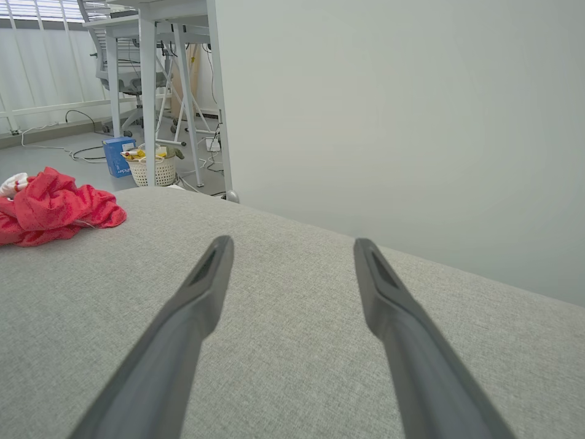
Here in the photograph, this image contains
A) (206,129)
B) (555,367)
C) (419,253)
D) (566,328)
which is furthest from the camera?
(206,129)

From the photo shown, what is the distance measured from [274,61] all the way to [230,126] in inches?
7.90

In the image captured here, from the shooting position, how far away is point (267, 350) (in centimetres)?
21.4

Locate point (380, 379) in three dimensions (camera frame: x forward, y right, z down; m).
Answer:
(0.197, 0.057, 0.104)

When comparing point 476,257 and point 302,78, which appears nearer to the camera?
point 476,257

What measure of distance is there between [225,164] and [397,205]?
0.454 m

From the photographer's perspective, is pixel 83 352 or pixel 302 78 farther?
pixel 302 78

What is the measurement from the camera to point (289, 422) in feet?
0.562

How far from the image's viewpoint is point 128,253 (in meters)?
0.326

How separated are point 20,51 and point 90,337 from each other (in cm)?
294.9

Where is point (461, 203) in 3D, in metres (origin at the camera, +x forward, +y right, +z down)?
(0.492, 0.272, -0.025)

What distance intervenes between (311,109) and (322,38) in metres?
0.121

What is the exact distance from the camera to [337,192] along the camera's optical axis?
2.039 feet

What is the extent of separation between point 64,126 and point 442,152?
2985 mm

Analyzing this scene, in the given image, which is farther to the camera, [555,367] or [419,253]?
[419,253]

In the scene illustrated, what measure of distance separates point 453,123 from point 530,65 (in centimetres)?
11.0

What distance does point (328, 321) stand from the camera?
0.240 m

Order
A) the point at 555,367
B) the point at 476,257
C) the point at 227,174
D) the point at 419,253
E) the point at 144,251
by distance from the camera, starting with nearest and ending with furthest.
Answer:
1. the point at 555,367
2. the point at 144,251
3. the point at 476,257
4. the point at 419,253
5. the point at 227,174

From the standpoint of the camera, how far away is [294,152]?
64.4 cm

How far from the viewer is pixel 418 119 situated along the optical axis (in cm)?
48.0

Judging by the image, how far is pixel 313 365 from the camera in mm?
204

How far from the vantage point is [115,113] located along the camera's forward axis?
1.632 metres

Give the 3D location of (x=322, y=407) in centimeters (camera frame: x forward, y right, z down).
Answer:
(17.9, 1.8, 11.2)
